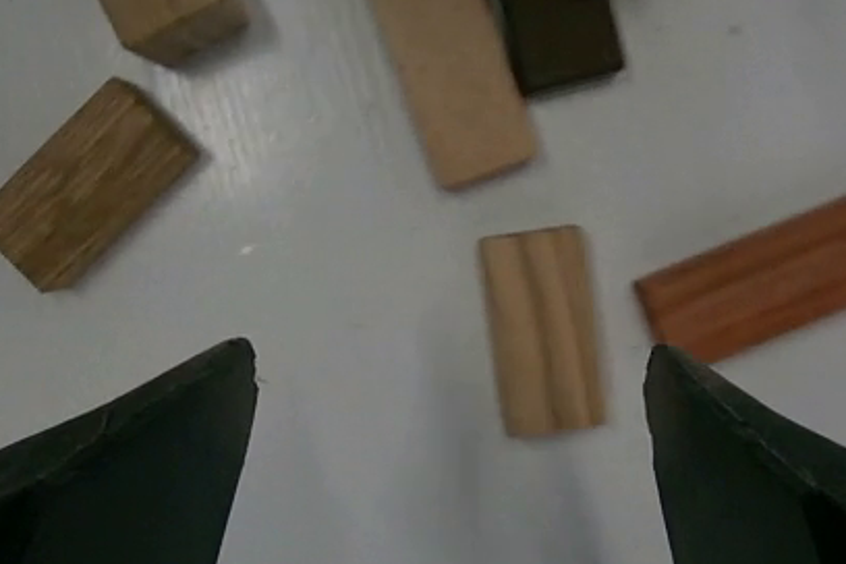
Is the tan wood block at pixel (117, 154) too wide for the jaws at an opening of 0.08 m? Write 1 for yes and 0 for no.
0
Determine whether the tan wood block at pixel (117, 154) must move left or right to become horizontally centred in the image.
right
